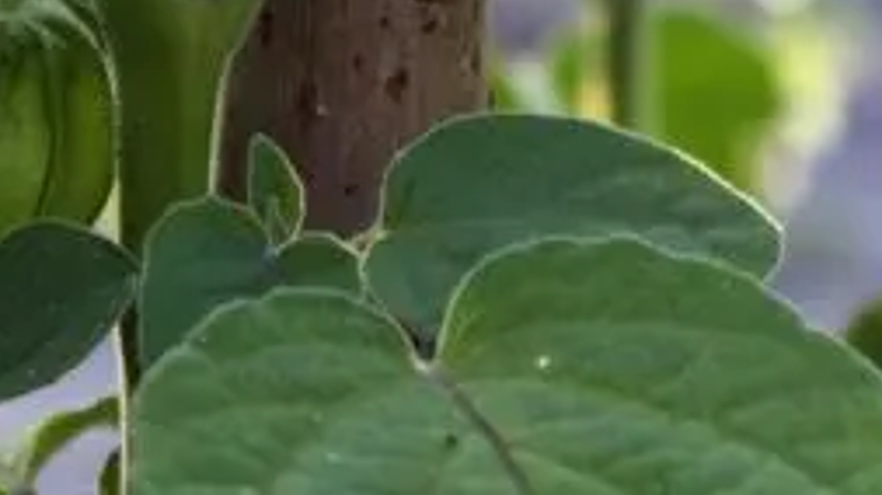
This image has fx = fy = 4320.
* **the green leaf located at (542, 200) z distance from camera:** 18.9 inches
